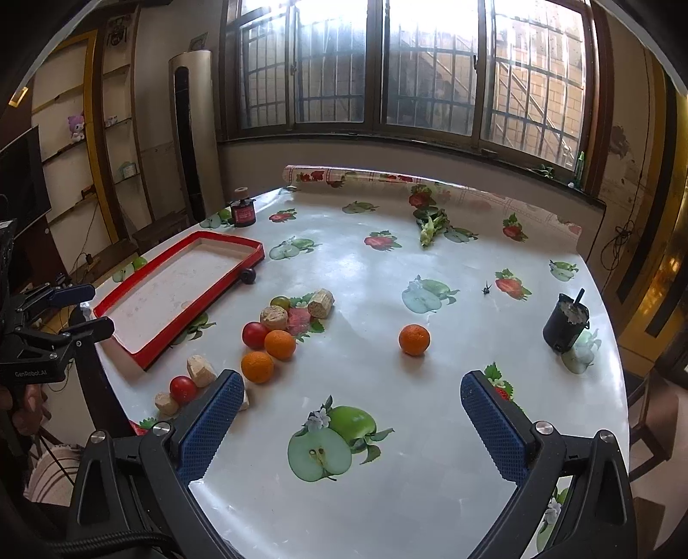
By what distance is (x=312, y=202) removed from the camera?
2.301ft

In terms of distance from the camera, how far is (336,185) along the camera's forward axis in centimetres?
74.6

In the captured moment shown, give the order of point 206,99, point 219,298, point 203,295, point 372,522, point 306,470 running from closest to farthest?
point 372,522, point 306,470, point 203,295, point 219,298, point 206,99

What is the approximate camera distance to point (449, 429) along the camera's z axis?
228 millimetres

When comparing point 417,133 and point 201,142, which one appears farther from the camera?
point 201,142

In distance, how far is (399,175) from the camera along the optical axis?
0.622 metres

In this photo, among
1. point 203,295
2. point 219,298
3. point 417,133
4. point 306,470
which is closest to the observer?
point 306,470

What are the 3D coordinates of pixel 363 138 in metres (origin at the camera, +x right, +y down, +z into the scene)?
(0.070, -0.908, 1.330)

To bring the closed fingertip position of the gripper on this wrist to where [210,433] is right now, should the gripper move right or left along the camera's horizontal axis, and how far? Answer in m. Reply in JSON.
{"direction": "left", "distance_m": 0.050}

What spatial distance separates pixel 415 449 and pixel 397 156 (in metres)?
1.440

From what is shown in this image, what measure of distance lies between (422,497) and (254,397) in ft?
0.640

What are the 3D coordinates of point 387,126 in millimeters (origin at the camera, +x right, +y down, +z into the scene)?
(219, -1013, 1340)

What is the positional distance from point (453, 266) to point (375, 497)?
39.4 centimetres

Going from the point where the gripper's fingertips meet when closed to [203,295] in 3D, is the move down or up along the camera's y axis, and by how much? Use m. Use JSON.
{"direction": "up", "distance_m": 0.038}

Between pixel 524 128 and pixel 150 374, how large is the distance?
1772 millimetres

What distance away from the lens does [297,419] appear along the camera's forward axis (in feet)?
0.782

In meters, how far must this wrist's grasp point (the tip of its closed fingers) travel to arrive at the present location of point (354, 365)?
0.170

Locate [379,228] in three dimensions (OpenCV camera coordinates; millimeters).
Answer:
(64, -150, 569)

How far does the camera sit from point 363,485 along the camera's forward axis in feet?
0.619

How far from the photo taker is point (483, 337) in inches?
12.73

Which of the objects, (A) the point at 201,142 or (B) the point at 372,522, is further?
(A) the point at 201,142

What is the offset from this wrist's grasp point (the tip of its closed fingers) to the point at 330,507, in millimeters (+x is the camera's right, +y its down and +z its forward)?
(-19, 142, 42)

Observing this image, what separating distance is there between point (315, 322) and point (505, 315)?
28.3 cm

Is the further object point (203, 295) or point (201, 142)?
point (201, 142)

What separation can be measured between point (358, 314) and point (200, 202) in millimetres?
2067

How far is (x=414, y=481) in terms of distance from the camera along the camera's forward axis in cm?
18.9

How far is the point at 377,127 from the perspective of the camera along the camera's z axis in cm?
137.0
